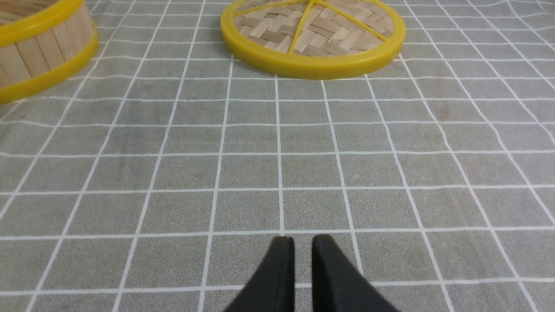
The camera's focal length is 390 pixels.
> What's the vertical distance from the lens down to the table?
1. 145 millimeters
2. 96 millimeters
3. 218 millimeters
3.
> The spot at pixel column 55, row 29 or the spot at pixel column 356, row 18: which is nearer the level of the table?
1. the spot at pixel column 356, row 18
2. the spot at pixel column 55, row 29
1.
